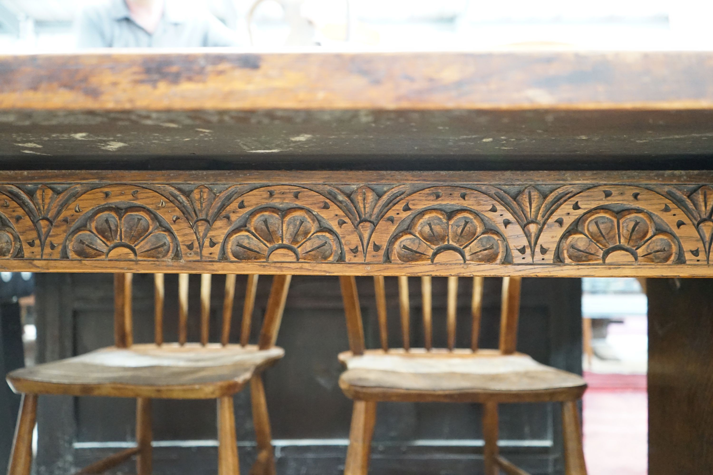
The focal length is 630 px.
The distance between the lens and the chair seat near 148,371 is 90 cm.
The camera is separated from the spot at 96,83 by 48 cm.
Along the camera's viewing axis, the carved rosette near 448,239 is 59 cm out.
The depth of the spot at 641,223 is 58 cm.
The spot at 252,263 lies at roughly 60 cm from the camera.
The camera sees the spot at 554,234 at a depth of 59 cm.
